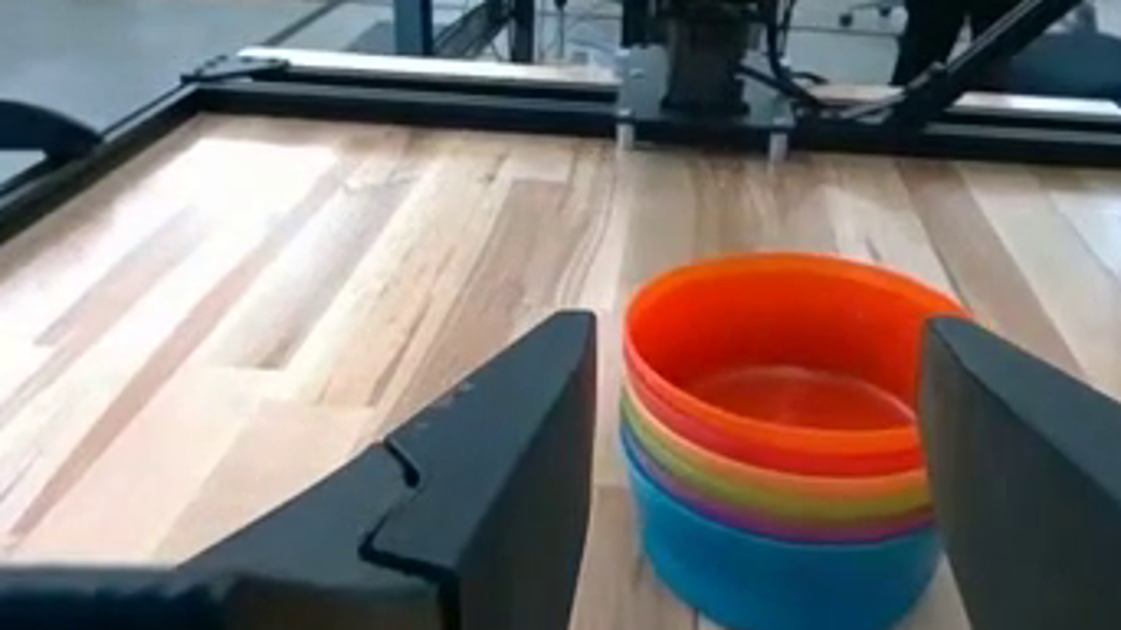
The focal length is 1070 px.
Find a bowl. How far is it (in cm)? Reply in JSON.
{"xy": [798, 595], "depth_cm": 30.7}
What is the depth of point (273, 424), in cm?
41.7
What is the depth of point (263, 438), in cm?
40.9
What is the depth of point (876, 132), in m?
0.750
